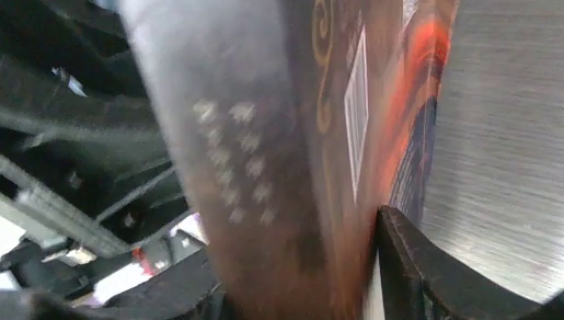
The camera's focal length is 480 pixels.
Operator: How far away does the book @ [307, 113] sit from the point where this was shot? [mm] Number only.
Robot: 61
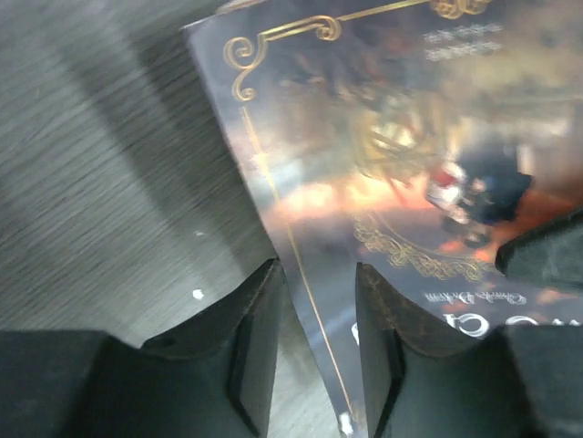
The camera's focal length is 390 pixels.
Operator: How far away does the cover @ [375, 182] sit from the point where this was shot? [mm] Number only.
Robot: 141
